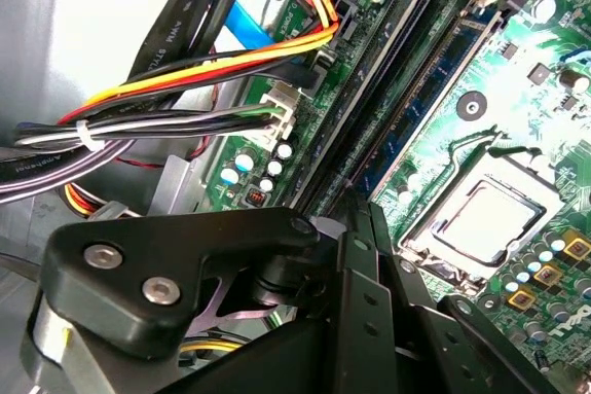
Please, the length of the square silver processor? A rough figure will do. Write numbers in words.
Seven centimetres
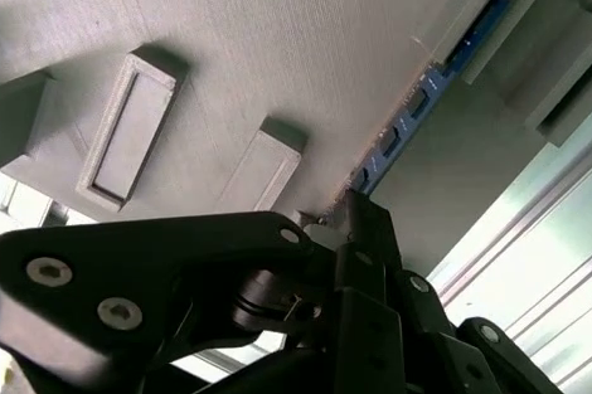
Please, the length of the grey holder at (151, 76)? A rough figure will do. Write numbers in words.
Six centimetres
